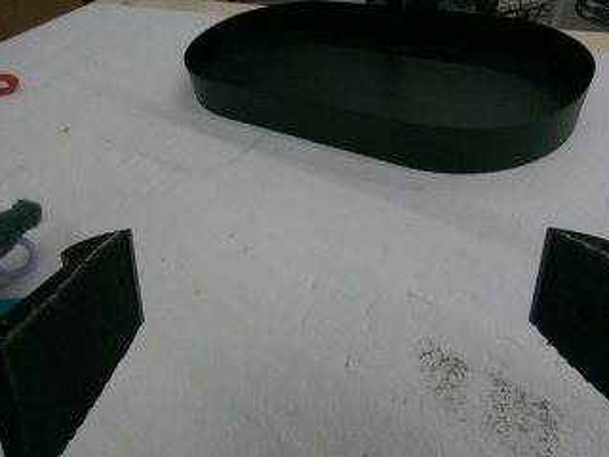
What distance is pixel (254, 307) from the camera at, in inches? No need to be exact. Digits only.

7

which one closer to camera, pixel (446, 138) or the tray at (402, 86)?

pixel (446, 138)

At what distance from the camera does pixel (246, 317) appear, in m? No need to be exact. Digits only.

0.18

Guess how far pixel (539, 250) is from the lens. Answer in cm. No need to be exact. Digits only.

19

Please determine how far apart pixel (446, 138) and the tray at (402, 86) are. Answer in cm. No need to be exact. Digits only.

10

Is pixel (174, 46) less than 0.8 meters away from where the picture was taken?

yes

